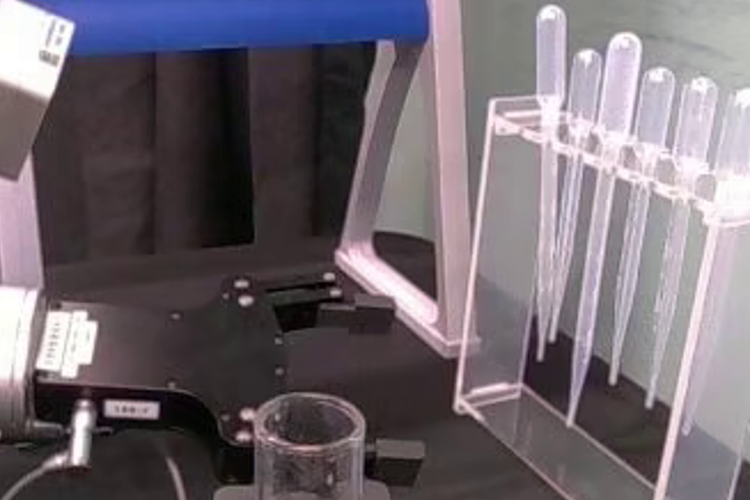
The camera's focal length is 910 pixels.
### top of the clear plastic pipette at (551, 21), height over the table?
23.9 cm.

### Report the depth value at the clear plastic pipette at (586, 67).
44.9 cm.

